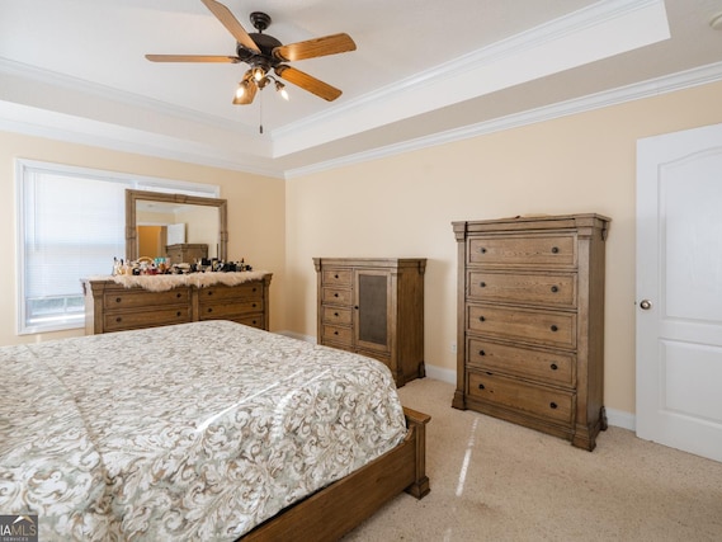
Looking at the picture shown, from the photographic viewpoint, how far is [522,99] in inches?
111

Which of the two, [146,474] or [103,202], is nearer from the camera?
[146,474]

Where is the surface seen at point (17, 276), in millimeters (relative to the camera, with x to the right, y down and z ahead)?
(-3207, 46, 3380)

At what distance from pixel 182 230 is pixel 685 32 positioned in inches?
186

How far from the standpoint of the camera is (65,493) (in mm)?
927

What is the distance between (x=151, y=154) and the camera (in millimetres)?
4145

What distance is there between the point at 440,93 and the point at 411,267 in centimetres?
159

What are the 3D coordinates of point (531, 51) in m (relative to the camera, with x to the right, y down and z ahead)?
(1.20, -1.55, 2.53)

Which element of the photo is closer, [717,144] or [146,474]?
[146,474]

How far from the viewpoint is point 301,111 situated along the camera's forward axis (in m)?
3.79

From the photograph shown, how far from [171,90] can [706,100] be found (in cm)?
422

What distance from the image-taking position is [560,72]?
242 centimetres

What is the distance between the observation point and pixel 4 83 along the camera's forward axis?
290cm

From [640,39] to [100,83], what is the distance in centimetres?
414

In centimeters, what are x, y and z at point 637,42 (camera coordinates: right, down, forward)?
(165, -136, 214)

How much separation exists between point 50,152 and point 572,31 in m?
4.59

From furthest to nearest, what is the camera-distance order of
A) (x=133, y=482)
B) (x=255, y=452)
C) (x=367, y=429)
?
1. (x=367, y=429)
2. (x=255, y=452)
3. (x=133, y=482)

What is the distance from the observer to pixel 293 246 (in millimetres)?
5388

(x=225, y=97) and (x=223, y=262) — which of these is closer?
(x=225, y=97)

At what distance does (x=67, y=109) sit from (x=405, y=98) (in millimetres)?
2993

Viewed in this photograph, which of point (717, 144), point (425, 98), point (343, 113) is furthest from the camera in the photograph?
point (343, 113)

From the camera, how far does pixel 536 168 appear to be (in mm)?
3094

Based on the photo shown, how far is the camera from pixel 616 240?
2.71 m
